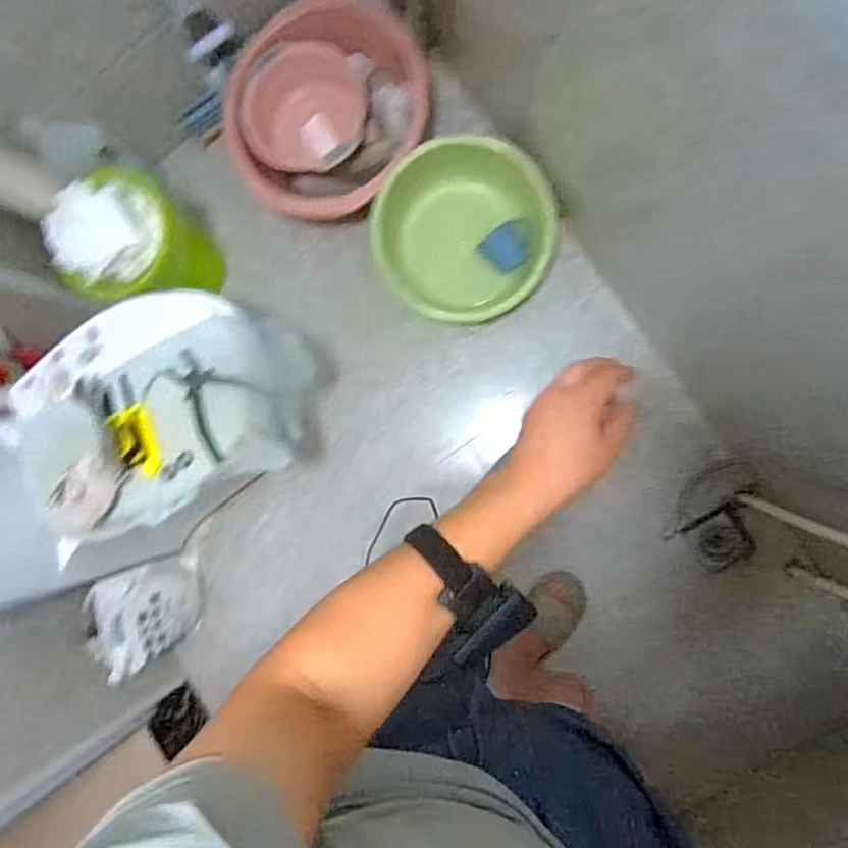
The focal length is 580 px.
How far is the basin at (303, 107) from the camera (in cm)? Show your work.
Edges: (303, 41), (303, 173)
Real size ≈ 27.9 cm
Size in pixels = 173 - 41 = 132 px
Distance from the camera = focal length * real size / size in pixels = 580 * 27.9 / 132 = 122.6 cm
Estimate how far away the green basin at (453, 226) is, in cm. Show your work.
Edges: (369, 230), (559, 230)
Real size ≈ 37.6 cm
Size in pixels = 559 - 369 = 190 px
Distance from the camera = focal length * real size / size in pixels = 580 * 37.6 / 190 = 114.8 cm
